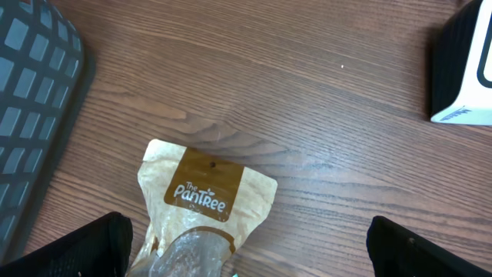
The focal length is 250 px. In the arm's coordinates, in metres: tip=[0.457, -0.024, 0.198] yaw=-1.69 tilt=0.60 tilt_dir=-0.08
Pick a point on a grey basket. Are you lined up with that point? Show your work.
Grey basket: at (41, 47)
Spot straight below the gripper: (250, 194)
Gap right in the image: about -0.188 m
Gap up in the image: about 0.134 m
Image right, in the arm's axes = (cos(yaw), sin(yaw)) = (cos(-1.69), sin(-1.69)) = (-0.119, -0.993)
Image up, in the arm's axes = (-sin(yaw), cos(yaw)) = (0.993, -0.119)
Move = gap right * image right + gap up * image up = -0.188 * (-0.119, -0.993) + 0.134 * (0.993, -0.119) = (0.155, 0.171) m
Goal = tip + move = (0.457, -0.024) + (0.155, 0.171) = (0.612, 0.147) m
Length of the move = sqrt(0.155^2 + 0.171^2) = 0.231 m
Lined up (within 0.02 m)? 0.231 >= 0.02, so no
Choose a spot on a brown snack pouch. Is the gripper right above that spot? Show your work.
Brown snack pouch: at (209, 196)
Spot straight below the gripper: (250, 194)
Gap right in the image: about -0.041 m
Gap up in the image: about -0.001 m
Image right, in the arm's axes = (cos(yaw), sin(yaw)) = (cos(-1.69), sin(-1.69)) = (-0.119, -0.993)
Image up, in the arm's axes = (-sin(yaw), cos(yaw)) = (0.993, -0.119)
Move = gap right * image right + gap up * image up = -0.041 * (-0.119, -0.993) + (-0.001) * (0.993, -0.119) = (0.004, 0.041) m
Goal = tip + move = (0.457, -0.024) + (0.004, 0.041) = (0.461, 0.017) m
Length of the move = sqrt(0.004^2 + 0.041^2) = 0.041 m
Lined up (within 0.02 m)? 0.041 >= 0.02, so no
